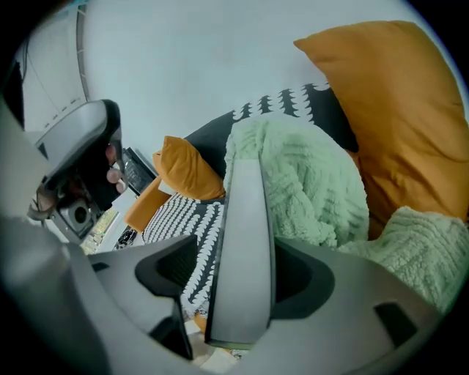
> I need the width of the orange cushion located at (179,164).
0.174 meters
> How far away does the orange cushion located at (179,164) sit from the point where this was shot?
0.374 meters
